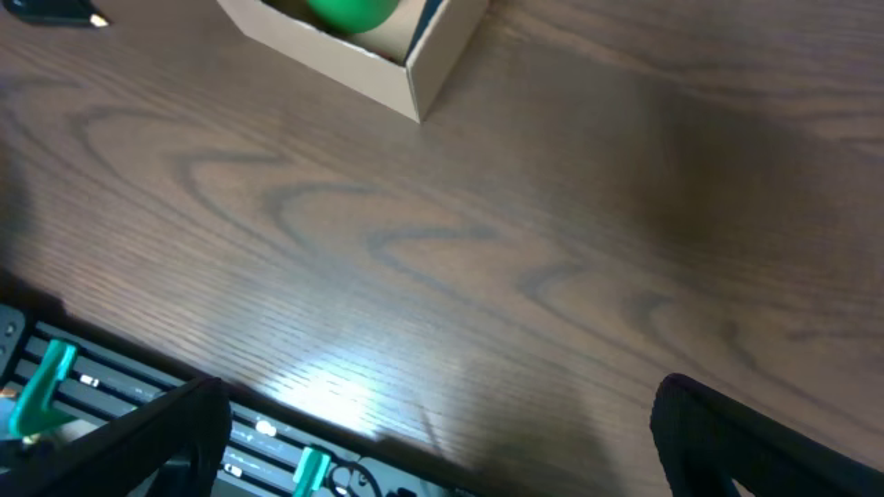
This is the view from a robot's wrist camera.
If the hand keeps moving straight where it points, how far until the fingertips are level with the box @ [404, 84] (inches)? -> about 11.2 inches
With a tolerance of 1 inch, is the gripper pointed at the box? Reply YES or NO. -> NO
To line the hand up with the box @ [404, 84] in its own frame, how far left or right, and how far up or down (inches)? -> 1.1 inches left, 1.6 inches up
